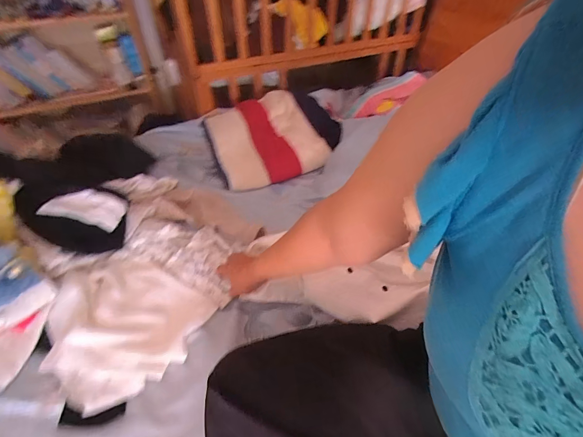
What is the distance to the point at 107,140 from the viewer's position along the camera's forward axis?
0.866 meters

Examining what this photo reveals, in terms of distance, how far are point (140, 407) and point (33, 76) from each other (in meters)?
1.388

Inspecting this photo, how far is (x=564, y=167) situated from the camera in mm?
162

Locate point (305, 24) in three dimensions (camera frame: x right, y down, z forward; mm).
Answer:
(52, -714, 1142)

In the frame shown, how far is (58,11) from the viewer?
1207 mm

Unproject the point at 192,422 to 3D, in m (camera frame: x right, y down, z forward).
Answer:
(-0.152, 0.314, 0.476)

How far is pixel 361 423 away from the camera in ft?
1.165

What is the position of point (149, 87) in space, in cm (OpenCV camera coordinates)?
(-63.2, -58.7, 138.3)

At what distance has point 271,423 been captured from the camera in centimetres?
34.6

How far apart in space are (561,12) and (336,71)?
4.278ft

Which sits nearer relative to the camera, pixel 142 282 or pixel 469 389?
pixel 469 389

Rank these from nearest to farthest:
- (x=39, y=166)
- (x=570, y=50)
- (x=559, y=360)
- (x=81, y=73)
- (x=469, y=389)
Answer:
(x=570, y=50), (x=559, y=360), (x=469, y=389), (x=39, y=166), (x=81, y=73)

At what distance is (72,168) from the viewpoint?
0.772 m

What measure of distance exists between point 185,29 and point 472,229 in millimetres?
1232

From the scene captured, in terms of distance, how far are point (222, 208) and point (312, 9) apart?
0.832 metres

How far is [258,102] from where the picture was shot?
44.11 inches

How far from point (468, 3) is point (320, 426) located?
149.4cm

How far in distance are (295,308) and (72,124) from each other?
1.336 m

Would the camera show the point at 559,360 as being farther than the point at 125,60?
No

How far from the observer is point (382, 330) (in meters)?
0.474

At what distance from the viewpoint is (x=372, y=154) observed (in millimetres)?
297

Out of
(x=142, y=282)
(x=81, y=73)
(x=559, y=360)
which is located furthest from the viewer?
(x=81, y=73)

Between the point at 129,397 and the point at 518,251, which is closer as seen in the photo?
the point at 518,251
